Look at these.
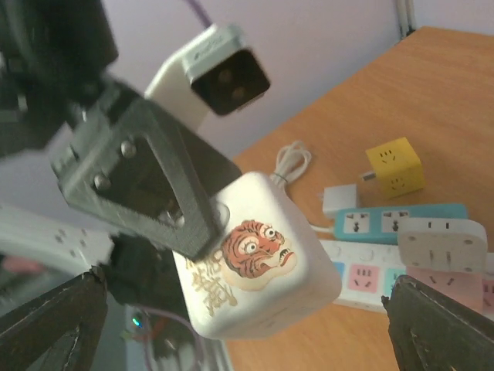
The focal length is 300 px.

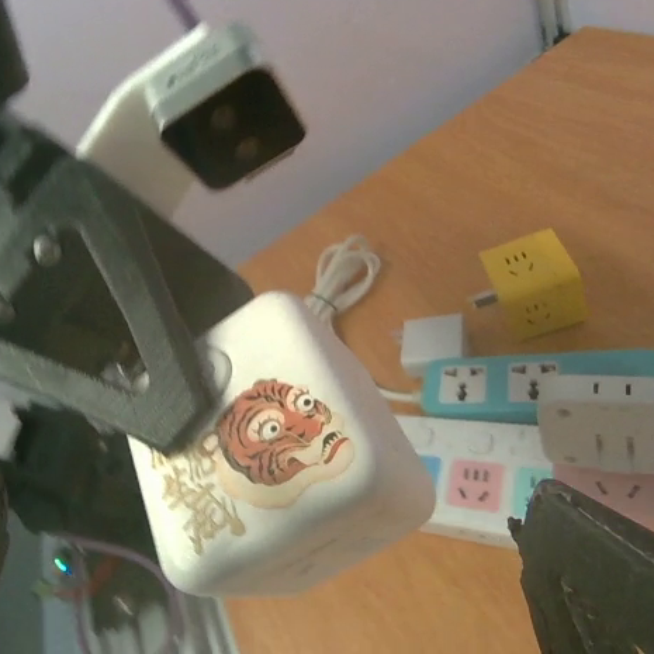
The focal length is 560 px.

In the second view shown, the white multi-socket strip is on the right.
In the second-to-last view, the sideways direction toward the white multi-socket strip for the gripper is right.
